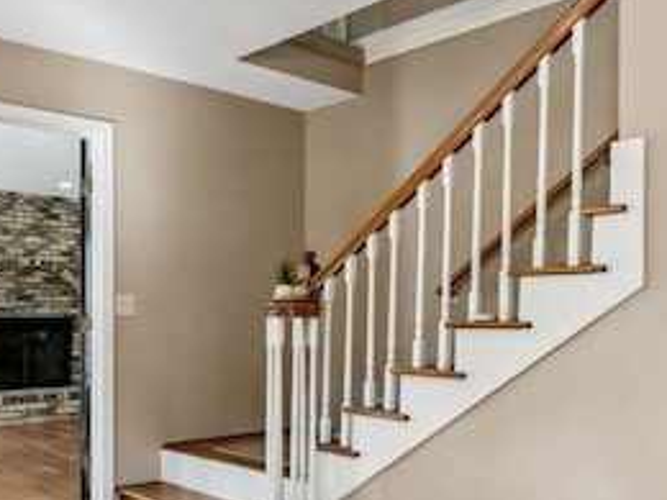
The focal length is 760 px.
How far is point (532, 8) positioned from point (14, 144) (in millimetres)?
4046

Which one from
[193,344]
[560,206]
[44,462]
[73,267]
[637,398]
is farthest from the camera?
[73,267]

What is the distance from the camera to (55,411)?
306 inches

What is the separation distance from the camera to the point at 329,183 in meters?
4.89

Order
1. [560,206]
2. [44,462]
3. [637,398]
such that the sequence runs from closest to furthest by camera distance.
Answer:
[637,398], [560,206], [44,462]

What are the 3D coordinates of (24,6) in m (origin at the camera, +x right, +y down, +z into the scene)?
(-1.35, -1.05, 3.27)

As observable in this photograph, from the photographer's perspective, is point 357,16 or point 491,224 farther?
point 357,16

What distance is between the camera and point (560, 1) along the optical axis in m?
3.76

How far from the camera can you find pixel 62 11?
335 cm

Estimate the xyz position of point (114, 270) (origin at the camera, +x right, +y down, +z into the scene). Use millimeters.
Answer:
(-1192, 117, 3969)

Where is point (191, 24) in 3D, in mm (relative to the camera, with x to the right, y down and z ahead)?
(-678, -1033, 3575)

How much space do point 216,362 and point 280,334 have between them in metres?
1.24

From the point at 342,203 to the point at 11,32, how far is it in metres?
2.14

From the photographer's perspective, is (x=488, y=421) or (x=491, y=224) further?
(x=491, y=224)

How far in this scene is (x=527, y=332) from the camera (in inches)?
104

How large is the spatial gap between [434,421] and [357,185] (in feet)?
6.97

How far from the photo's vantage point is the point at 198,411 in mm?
4302

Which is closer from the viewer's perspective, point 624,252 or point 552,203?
point 624,252

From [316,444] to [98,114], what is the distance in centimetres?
209

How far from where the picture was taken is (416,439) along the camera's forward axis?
2.92 meters

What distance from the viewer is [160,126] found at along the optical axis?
4270 mm

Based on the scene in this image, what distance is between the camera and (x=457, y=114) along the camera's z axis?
4141 millimetres

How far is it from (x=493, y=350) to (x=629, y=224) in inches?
24.0
